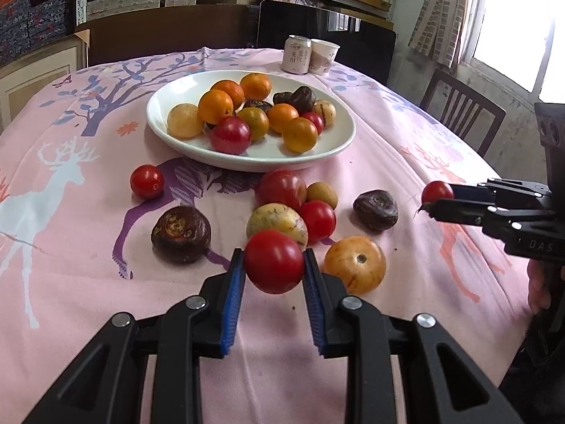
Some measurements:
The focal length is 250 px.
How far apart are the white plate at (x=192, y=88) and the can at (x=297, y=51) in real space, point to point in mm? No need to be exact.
296
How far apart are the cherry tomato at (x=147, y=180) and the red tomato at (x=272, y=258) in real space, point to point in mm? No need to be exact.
134
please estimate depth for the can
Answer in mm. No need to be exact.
494
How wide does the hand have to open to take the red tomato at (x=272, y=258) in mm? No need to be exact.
27
